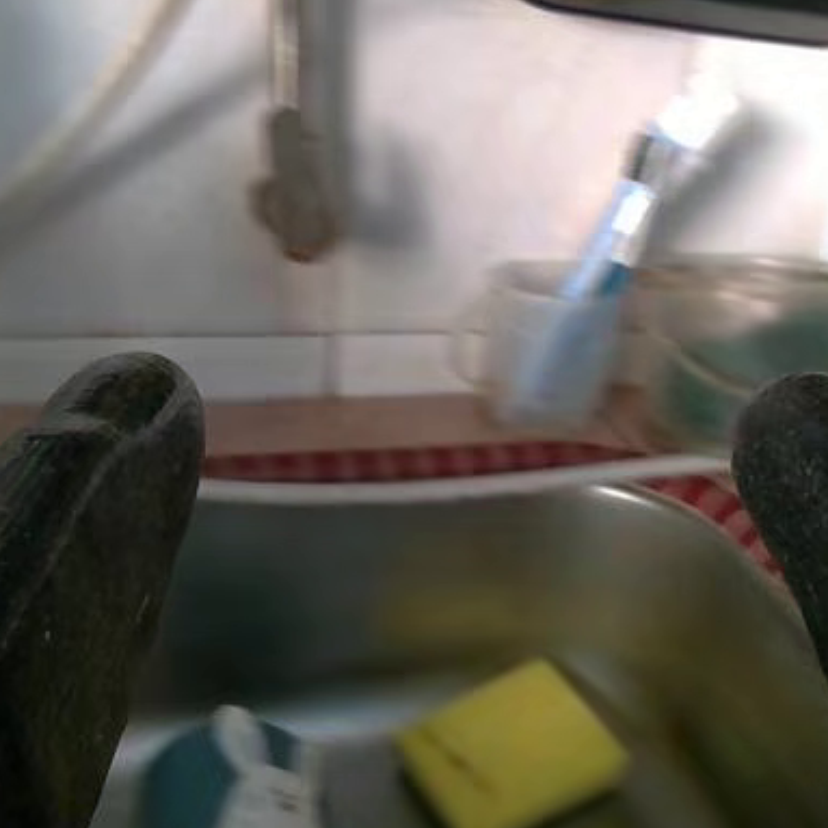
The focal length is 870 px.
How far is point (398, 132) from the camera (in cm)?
44.8
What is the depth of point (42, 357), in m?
0.45
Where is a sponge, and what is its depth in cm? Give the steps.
Pixel: (509, 751)
Edge pixels: (429, 803), (593, 711)
Size in the image = √((593 − 429)² + (803 − 711)²) = 188 px
True size ≈ 9.6 cm
Distance = focal length × true size / size in the image = 870 × 9.6 / 188 = 44.4 cm
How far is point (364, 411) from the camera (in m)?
0.47
